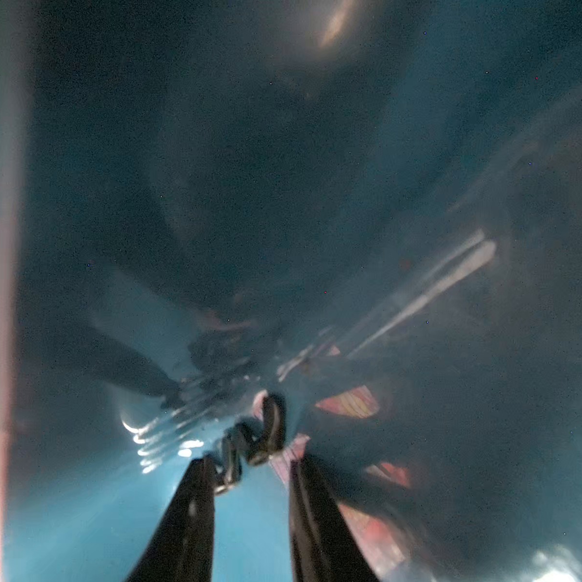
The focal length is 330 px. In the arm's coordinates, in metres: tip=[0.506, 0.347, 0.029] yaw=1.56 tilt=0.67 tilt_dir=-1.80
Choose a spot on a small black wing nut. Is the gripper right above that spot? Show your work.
Small black wing nut: at (247, 435)
Going straight down, the gripper lands at: (277, 456)
Offset right in the picture ≈ -0.012 m
Offset up in the picture ≈ 0.002 m
Picture right, in the arm's axes = (cos(yaw), sin(yaw)) = (cos(1.56), sin(1.56)) = (0.011, 1.000)
Picture up, in the arm's axes = (-sin(yaw), cos(yaw)) = (-1.000, 0.011)
Move = offset right · picture right + offset up · picture up = -0.012 · (0.011, 1.000) + 0.002 · (-1.000, 0.011) = (-0.002, -0.012) m
New position = tip + move = (0.506, 0.347) + (-0.002, -0.012) = (0.504, 0.335) m
Distance to move = √((-0.002)² + (-0.012)²) = 0.012 m
Lined up (within 0.02 m)? 0.012 < 0.02, so yes
